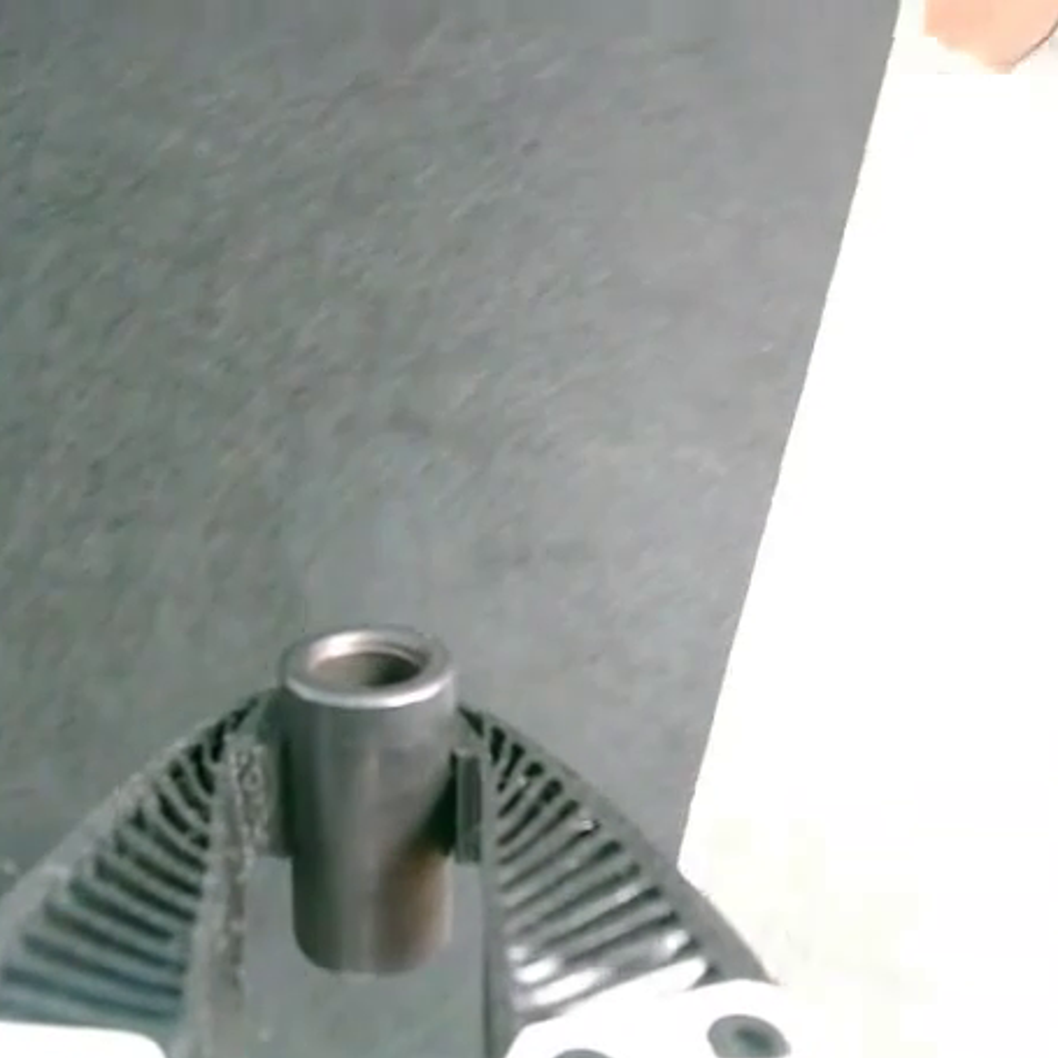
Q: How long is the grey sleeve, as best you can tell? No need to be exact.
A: Estimated 4 cm.
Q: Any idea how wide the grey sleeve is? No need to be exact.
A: About 2 cm.
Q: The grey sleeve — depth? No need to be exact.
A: That's 12 cm.
